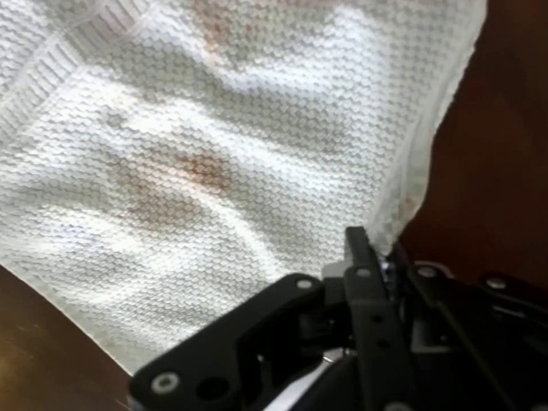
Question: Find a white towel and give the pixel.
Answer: (174, 188)

